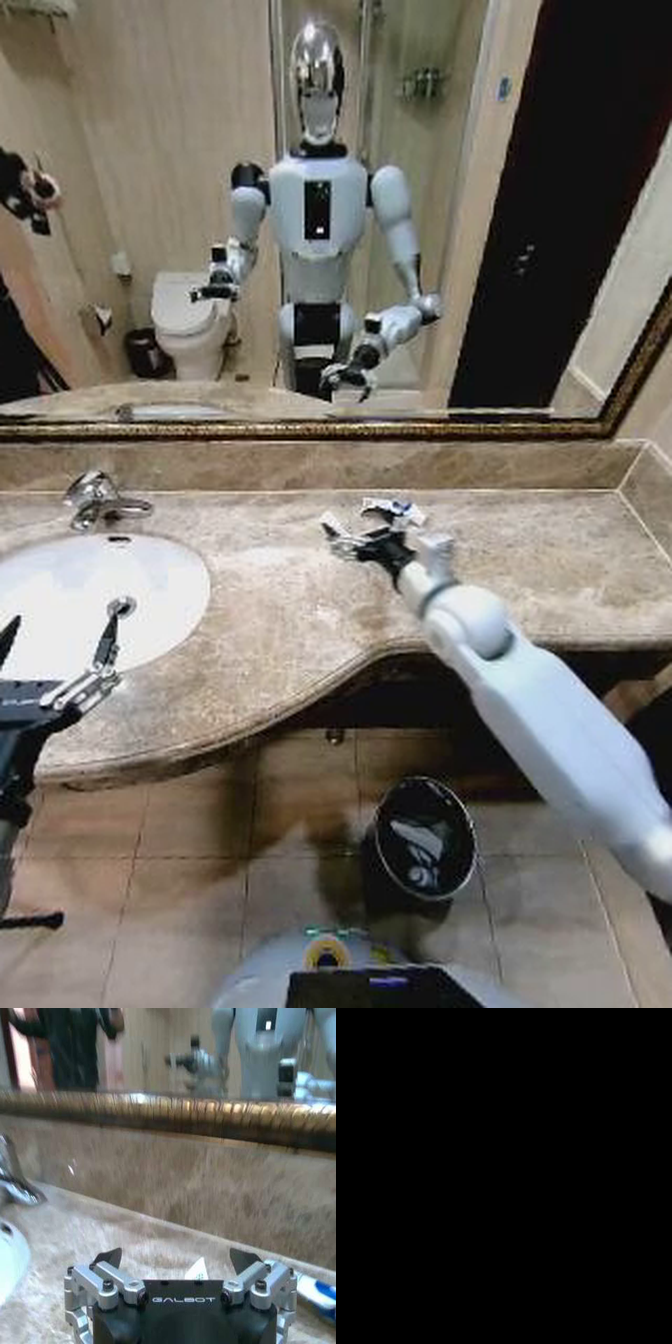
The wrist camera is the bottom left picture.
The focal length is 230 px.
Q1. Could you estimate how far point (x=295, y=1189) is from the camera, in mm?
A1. ~326 mm

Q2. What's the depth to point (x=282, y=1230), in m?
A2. ~0.342 m

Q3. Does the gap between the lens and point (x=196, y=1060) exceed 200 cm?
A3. no

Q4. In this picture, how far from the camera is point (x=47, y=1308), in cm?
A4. ~28.0 cm

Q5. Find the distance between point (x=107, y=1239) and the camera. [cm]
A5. ~39.8 cm

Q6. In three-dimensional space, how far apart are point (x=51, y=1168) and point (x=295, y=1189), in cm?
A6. ~51.9 cm

